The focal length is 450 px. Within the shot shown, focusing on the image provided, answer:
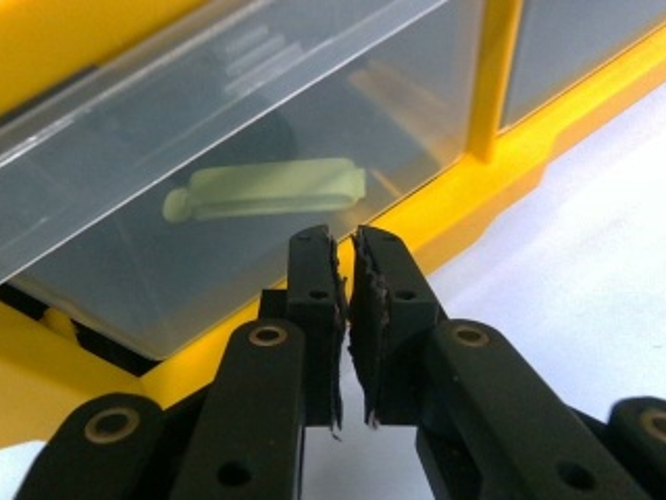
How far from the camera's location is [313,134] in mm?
93

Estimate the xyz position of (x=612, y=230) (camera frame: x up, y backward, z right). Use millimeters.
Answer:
(6, -150, 89)

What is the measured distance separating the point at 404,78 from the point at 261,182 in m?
0.038

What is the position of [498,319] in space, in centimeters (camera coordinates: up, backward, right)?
(-2.1, -14.1, 5.0)

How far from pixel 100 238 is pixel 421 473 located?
0.328 feet

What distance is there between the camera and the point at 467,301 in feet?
0.477

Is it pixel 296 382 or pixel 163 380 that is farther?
pixel 163 380

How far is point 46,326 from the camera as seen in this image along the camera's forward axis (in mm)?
84

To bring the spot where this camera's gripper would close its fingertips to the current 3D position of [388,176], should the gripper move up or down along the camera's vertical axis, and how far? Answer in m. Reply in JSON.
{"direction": "up", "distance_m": 0.027}

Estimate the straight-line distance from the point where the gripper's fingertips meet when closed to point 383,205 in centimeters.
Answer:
3.0

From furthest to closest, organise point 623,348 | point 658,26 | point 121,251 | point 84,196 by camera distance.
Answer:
point 658,26 > point 623,348 > point 121,251 > point 84,196

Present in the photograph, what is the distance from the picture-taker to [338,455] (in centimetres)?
12.7

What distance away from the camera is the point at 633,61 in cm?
15.3

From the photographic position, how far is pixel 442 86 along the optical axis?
108mm

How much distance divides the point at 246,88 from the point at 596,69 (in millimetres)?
133

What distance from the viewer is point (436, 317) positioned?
78 millimetres

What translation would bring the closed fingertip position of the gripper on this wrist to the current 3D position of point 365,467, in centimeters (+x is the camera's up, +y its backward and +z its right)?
(-5.2, -1.1, 0.8)

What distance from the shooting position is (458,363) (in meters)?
0.067

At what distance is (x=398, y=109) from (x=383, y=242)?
32 mm

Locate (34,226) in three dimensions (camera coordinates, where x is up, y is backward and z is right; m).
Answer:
(0.003, -0.060, -0.042)

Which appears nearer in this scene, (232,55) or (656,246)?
(232,55)

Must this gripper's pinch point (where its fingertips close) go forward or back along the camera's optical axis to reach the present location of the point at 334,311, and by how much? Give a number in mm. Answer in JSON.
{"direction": "back", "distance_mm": 36}

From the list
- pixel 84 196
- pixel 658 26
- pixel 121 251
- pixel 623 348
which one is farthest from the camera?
pixel 658 26

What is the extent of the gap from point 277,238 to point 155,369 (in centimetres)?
4.6

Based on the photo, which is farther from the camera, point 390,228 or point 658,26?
point 658,26

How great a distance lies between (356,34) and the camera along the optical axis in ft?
0.235
